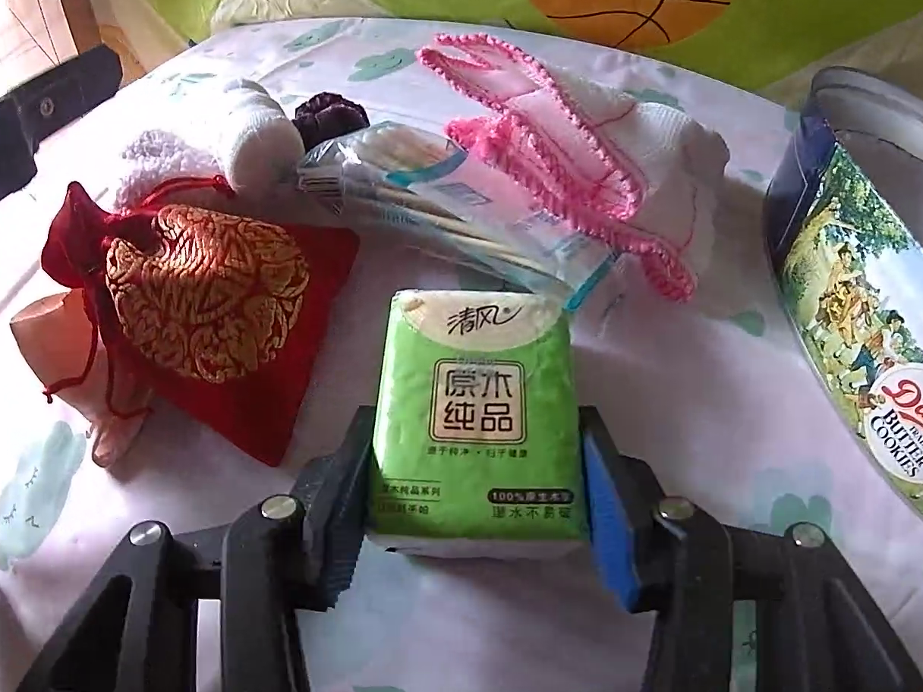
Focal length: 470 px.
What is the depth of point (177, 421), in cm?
13.0
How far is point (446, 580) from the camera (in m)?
0.103
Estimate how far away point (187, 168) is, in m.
0.152
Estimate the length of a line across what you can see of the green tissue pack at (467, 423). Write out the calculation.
Actual size ≈ 4.7 cm
Edge pixels: (376, 422), (577, 425)
Size in the image = √((577 − 376)² + (425 − 422)²) = 201 px
